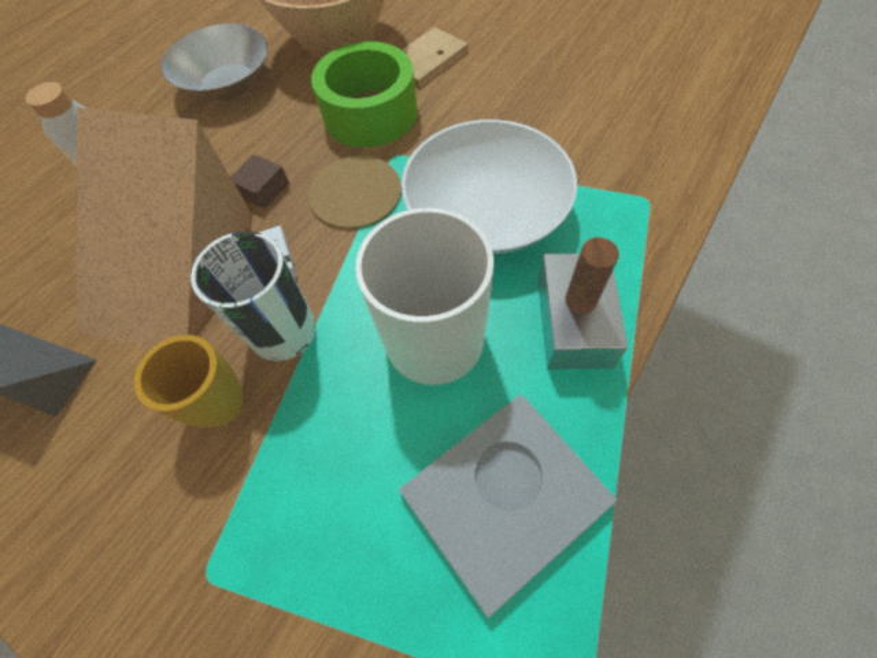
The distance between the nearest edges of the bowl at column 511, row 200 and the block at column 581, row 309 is 1.4 cm.
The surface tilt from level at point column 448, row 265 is 89°.
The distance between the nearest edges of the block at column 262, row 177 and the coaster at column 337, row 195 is 2.4 cm.
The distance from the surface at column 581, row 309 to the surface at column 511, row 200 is 15.2 cm.
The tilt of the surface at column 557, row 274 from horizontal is 0°.
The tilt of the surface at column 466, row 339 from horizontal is 89°.
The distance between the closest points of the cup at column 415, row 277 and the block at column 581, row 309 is 4.7 cm.
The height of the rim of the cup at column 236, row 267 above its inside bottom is 8.6 cm.
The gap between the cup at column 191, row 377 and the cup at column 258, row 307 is 1.8 cm.
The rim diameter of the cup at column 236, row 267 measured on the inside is 5.6 cm.
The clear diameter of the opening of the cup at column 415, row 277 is 7.9 cm.
